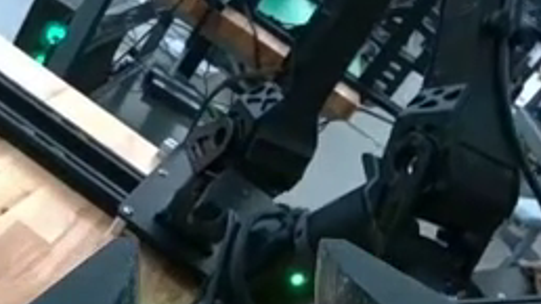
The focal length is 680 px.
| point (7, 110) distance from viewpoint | 634 mm |
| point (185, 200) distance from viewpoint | 616 mm |
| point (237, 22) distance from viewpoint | 1591 mm |
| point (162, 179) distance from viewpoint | 677 mm |
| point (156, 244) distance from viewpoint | 612 mm |
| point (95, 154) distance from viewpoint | 663 mm |
